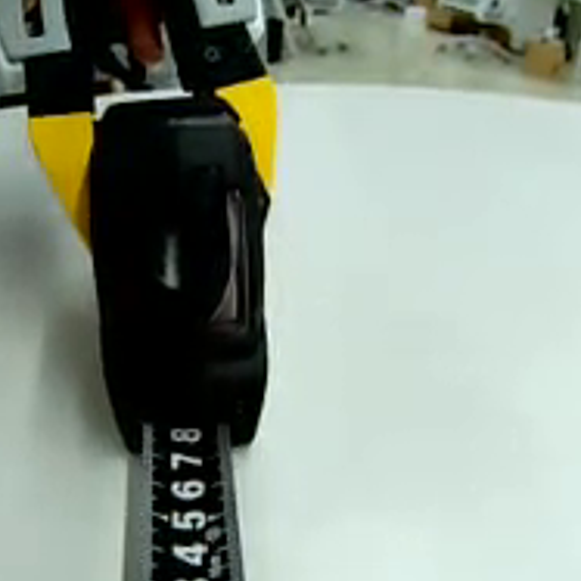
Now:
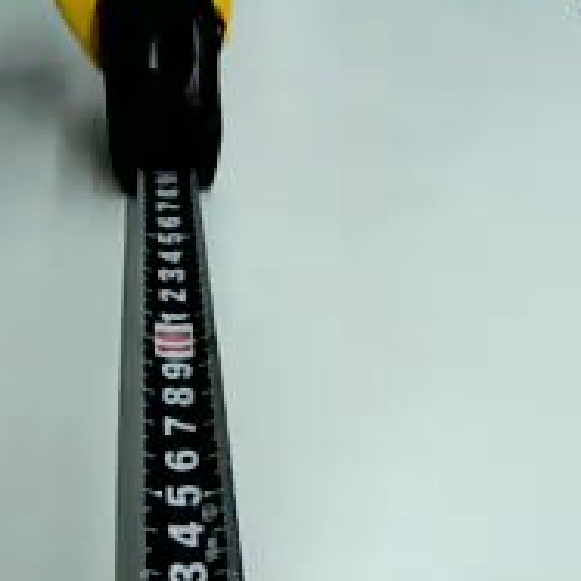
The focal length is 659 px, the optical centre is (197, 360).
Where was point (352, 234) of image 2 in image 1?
[436, 512]
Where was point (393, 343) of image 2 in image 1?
out of view
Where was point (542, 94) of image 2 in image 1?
out of view
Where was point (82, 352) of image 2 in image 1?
out of view
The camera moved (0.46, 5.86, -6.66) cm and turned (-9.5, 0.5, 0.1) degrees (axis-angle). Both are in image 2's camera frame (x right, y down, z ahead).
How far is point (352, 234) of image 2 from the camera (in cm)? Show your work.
Same point in image 1: (436, 512)
Lens distortion: too large to triangulate
Depth ≈ 23.4 cm
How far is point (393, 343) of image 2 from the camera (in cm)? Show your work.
Same point in image 1: out of view, so can't triangulate
Depth ≈ 19.7 cm
